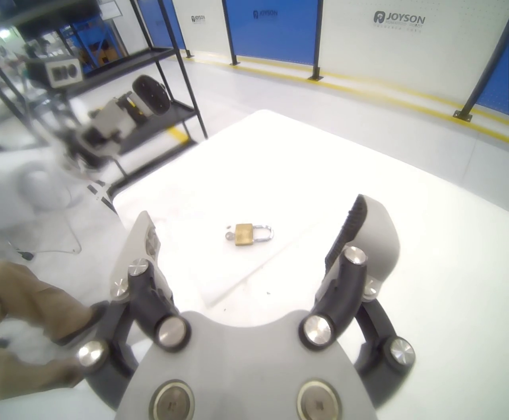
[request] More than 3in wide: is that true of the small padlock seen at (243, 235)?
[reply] No.
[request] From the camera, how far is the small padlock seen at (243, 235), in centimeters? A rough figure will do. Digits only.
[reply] 38
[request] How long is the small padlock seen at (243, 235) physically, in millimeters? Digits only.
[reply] 97
